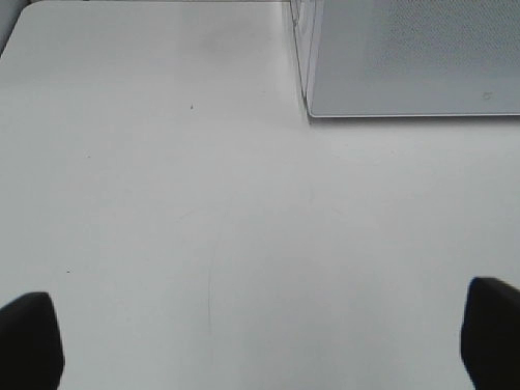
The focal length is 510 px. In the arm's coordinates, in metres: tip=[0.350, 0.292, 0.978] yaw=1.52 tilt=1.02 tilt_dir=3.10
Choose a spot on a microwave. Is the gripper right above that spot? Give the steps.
Microwave: pixel (374, 57)
Spot straight below the gripper: below the image
Offset right in the image ~ 0.106 m
Offset up in the image ~ 0.372 m
Image right, in the arm's axes = (cos(yaw), sin(yaw)) = (cos(1.52), sin(1.52)) = (0.051, 0.999)
Image up, in the arm's axes = (-sin(yaw), cos(yaw)) = (-0.999, 0.051)
Move = offset right * image right + offset up * image up = 0.106 * (0.051, 0.999) + 0.372 * (-0.999, 0.051) = (-0.366, 0.125) m
Goal = tip + move = (0.350, 0.292) + (-0.366, 0.125) = (-0.016, 0.417) m
Distance to move = sqrt((-0.366)**2 + 0.125**2) = 0.387 m
Lined up (within 0.02 m)? 0.387 >= 0.02, so no
